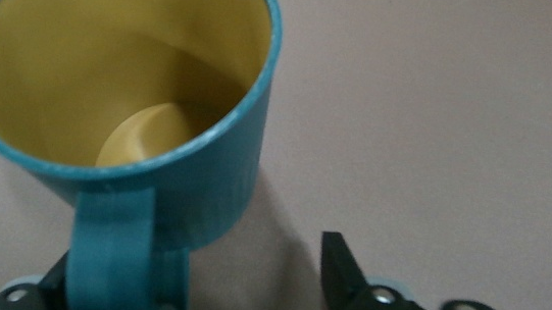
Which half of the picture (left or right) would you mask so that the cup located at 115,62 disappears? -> left
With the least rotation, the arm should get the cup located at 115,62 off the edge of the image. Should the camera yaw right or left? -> right
